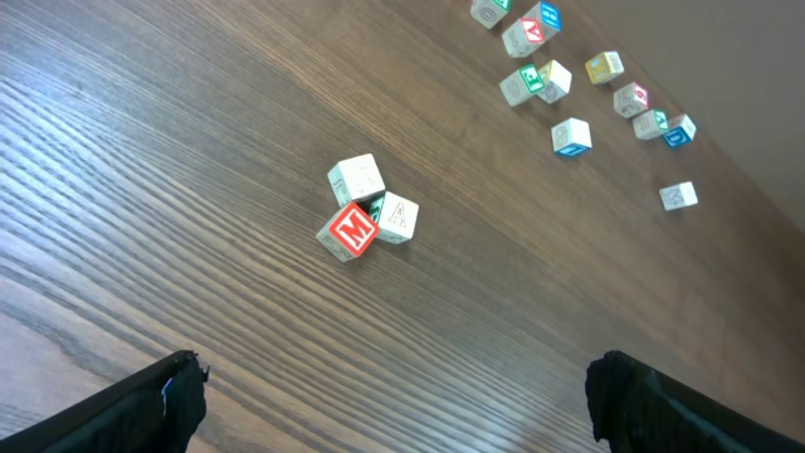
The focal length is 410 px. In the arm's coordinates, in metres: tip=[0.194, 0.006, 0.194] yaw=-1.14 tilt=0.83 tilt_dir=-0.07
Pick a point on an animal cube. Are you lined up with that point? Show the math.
Animal cube: pixel (356, 181)
Going straight down, the gripper lands at: (258, 345)
Gap right in the image ≈ 0.056 m
Gap up in the image ≈ 0.116 m
Image right, in the arm's axes = (cos(yaw), sin(yaw)) = (cos(-1.14), sin(-1.14)) = (0.418, -0.909)
Image up, in the arm's axes = (-sin(yaw), cos(yaw)) = (0.909, 0.418)
Move = gap right · image right + gap up · image up = 0.056 · (0.418, -0.909) + 0.116 · (0.909, 0.418) = (0.129, -0.002) m
New position = tip + move = (0.194, 0.006) + (0.129, -0.002) = (0.323, 0.004) m
Length of the move = √(0.129² + (-0.002)²) = 0.129 m
Lined up (within 0.02 m)? 0.129 ≥ 0.02, so no
